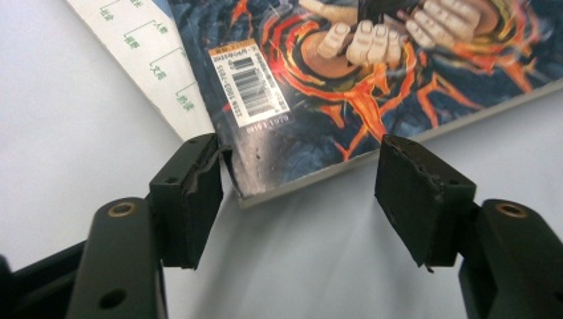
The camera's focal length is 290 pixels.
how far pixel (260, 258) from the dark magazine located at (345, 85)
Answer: 7.3 cm
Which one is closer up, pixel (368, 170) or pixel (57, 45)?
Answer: pixel (368, 170)
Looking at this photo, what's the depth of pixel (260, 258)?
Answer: 10.9 cm
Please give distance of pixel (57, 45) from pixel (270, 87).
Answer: 12.8 cm
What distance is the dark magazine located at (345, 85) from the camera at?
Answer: 10.8 cm
